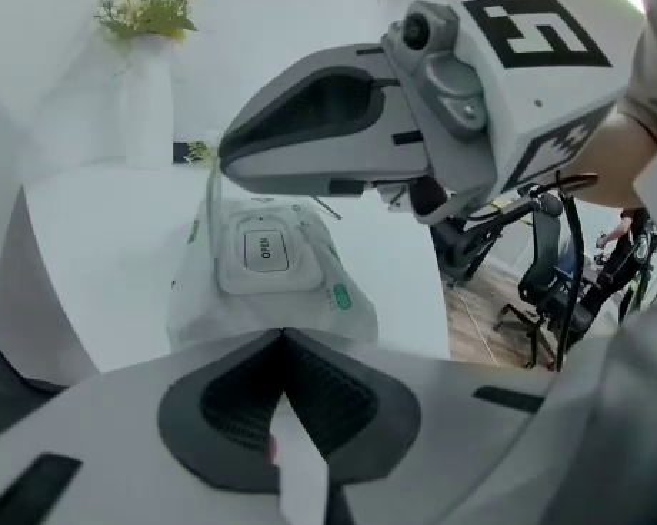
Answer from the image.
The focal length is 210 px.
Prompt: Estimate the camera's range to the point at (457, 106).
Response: approx. 7.2 cm

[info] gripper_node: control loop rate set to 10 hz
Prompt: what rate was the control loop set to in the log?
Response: 10 hz

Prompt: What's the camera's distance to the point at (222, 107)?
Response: approx. 46.6 cm

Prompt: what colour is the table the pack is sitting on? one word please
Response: white

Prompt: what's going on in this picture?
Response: a gripper is held over a white table with a soft pack of wipes on it, while a second gripper with black and white markers reaches in from above.

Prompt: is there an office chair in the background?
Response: yes, there is

